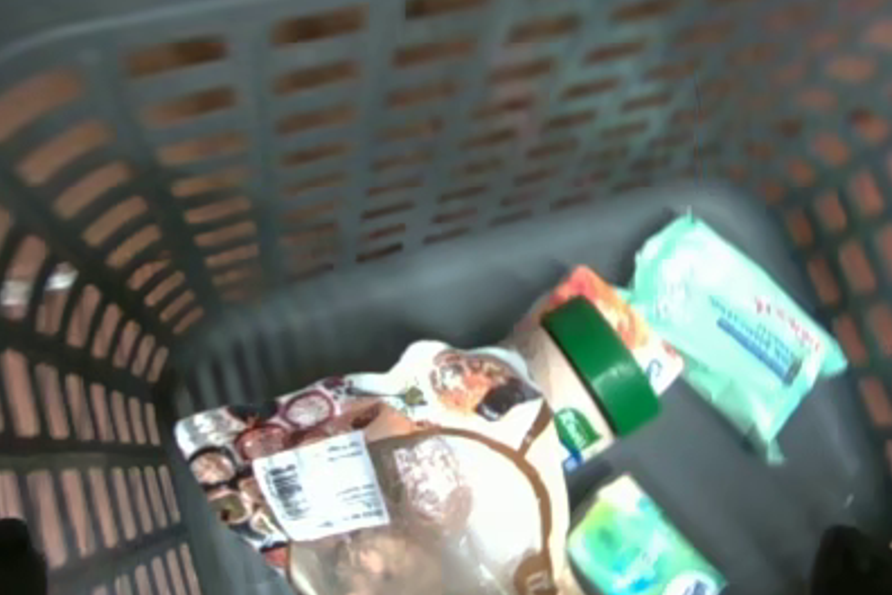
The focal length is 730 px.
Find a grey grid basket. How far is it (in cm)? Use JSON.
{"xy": [147, 113], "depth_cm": 19.8}
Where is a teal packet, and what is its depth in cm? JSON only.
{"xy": [712, 303], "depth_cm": 39.1}
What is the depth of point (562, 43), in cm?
23.6
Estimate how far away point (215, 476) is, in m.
0.31
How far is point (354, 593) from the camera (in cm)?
31.9
